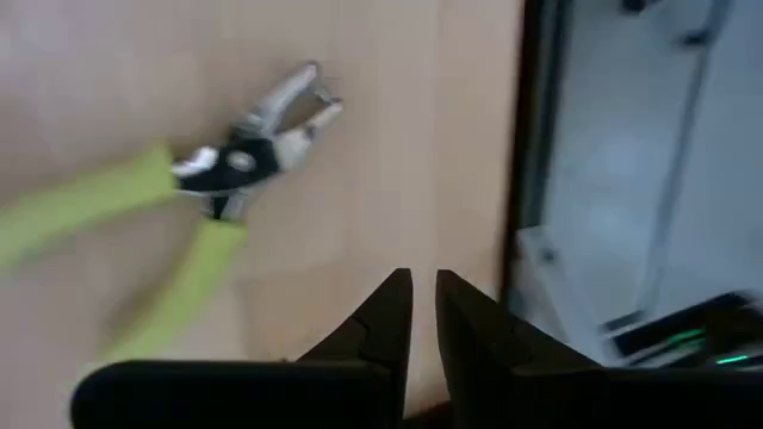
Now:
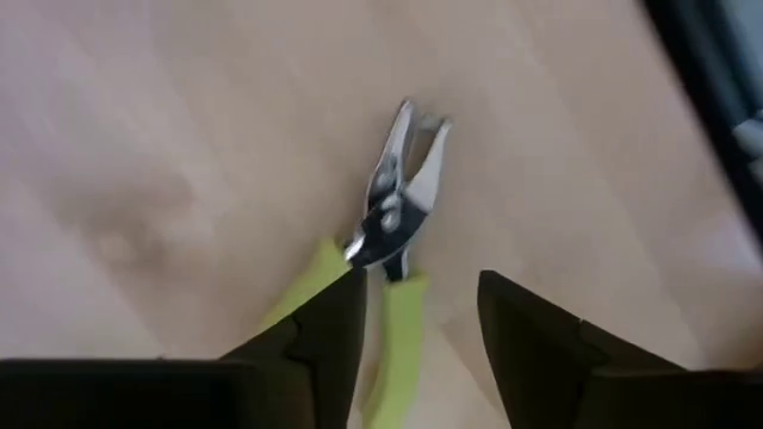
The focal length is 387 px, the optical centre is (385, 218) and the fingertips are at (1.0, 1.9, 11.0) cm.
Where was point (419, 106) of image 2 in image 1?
[320, 76]
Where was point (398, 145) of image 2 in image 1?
[284, 98]
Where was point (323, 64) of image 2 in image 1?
out of view
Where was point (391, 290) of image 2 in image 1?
[207, 225]
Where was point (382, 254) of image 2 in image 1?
[216, 187]
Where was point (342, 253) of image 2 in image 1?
[170, 166]
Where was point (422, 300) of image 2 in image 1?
[231, 249]
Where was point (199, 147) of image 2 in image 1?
out of view
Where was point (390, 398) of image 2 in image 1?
[153, 327]
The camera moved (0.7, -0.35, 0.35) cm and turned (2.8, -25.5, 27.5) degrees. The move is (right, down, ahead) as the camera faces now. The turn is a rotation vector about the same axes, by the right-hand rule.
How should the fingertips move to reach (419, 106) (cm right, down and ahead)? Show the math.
Same point in image 1: (320, 76)
Lens distortion: small
Corrected for the turn = (320, 76) rotated by (-2.8, 25.5, -27.5) degrees = (435, 102)
Disparity in x = 435 - 419 = 16 px
Pixels from centre = 435 - 385 = 50 px
Depth = (focal length × move right - pixels from centre × move ahead) / disparity = (387 × 0.7 - 50 × 0.35) / 16 = (270.9 - 17.5) / 16 = 253.4 / 16 = 15.8 cm
Right of the camera = (x - centre x) × depth / focal length = (419 - 385) × 15.8 / 387 = 1.4 cm
Down from the camera = (y - centre y) × depth / focal length = (106 - 218) × 15.8 / 387 = -4.6 cm
Offset = (right, down, depth) - fingertips = (1.4, -4.6, 15.8) - (1.0, 1.9, 11.0) = (0.4, -6.5, 4.8) cm
If I closed now, would that point be between the fingertips? no
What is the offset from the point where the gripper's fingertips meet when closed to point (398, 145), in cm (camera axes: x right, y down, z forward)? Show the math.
Same point in image 1: (284, 98)
Lens distortion: small
Corrected for the turn = (284, 98) rotated by (-2.8, 25.5, -27.5) degrees = (415, 140)
Disparity in x = 415 - 398 = 17 px
Pixels from centre = 415 - 385 = 30 px
Depth = (focal length × move right - pixels from centre × move ahead) / disparity = (387 × 0.7 - 30 × 0.35) / 17 = (270.9 - 10.5) / 17 = 260.4 / 17 = 15.3 cm
Right of the camera = (x - centre x) × depth / focal length = (398 - 385) × 15.3 / 387 = 0.5 cm
Down from the camera = (y - centre y) × depth / focal length = (145 - 218) × 15.3 / 387 = -2.9 cm
Offset = (right, down, depth) - fingertips = (0.5, -2.9, 15.3) - (1.0, 1.9, 11.0) = (-0.5, -4.8, 4.3) cm
If I closed now, would that point be between the fingertips? no
